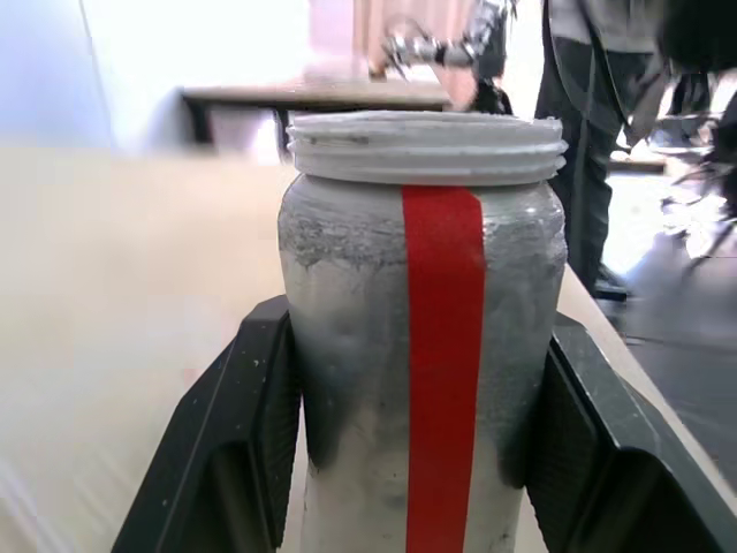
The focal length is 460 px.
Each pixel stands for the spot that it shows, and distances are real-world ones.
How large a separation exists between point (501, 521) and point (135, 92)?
3.262ft

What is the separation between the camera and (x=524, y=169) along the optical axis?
2.45 inches

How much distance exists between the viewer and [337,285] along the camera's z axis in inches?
2.46

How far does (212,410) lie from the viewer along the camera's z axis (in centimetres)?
6.2

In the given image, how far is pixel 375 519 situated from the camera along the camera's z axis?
75 mm

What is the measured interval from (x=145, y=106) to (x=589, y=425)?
1.008 m

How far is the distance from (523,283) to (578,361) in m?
0.017

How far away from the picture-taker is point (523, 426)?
0.234 feet

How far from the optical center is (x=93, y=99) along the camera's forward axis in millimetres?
798

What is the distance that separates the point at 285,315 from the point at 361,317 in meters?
0.021

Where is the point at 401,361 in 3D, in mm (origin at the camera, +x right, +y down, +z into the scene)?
(5, 11, 62)

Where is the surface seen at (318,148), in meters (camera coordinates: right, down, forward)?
(-0.007, -0.018, 0.063)

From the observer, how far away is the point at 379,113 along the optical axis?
2.54 inches

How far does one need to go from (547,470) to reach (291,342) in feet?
0.148

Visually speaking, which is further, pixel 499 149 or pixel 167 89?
pixel 167 89

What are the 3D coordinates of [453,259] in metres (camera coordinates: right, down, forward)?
(0.011, -0.002, 0.058)

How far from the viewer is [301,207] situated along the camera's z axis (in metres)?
0.066

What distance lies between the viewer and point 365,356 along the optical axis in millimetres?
64

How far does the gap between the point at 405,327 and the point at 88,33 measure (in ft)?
3.176

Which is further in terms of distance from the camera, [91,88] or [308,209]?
[91,88]

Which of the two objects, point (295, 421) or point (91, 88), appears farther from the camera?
point (91, 88)
